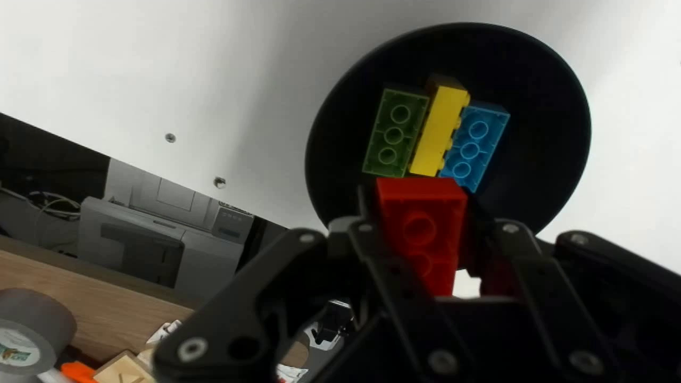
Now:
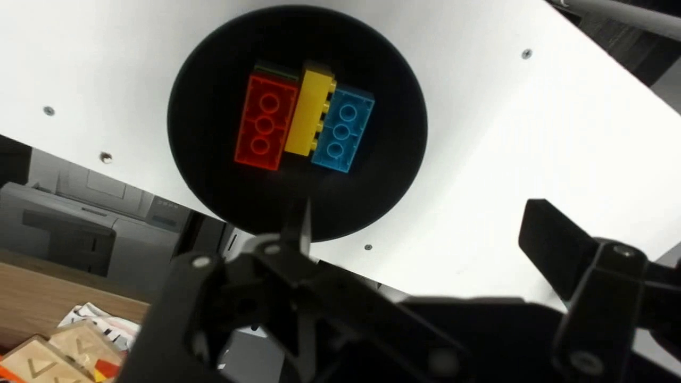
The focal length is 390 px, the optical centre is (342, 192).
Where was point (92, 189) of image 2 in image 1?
[161, 202]
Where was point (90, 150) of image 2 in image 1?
[206, 175]
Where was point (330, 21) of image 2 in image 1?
[485, 37]
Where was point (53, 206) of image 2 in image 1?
[127, 219]
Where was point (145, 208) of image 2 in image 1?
[211, 220]
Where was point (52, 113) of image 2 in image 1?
[173, 140]
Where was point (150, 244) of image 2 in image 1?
[216, 256]
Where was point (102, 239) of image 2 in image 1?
[172, 250]
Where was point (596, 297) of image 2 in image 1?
on the gripper
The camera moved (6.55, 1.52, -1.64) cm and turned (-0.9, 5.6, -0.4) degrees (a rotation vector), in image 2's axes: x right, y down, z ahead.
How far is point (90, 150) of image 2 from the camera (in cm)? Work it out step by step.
In image 1: (206, 175)
Lens distortion: small
Corrected for the turn = (206, 175) rotated by (0.9, -5.6, 0.4) degrees = (162, 167)
Disparity in x = 162 - 90 = 72 px
Pixels from centre = 162 - 342 = -180 px
Depth = (focal length * move right - pixels from centre * move ahead) / disparity = (390 * 6.55 - (-180) * (-1.64)) / 72 = (2554.5 - 295.2) / 72 = 2259.3 / 72 = 31.4 cm
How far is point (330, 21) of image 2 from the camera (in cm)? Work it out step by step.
In image 1: (485, 37)
Lens distortion: small
Corrected for the turn = (485, 37) rotated by (0.9, -5.6, 0.4) degrees = (445, 36)
Disparity in x = 445 - 330 = 115 px
Pixels from centre = 445 - 342 = 103 px
Depth = (focal length * move right - pixels from centre * move ahead) / disparity = (390 * 6.55 - 103 * (-1.64)) / 115 = (2554.5 - (-168.92)) / 115 = 2723.42 / 115 = 23.7 cm
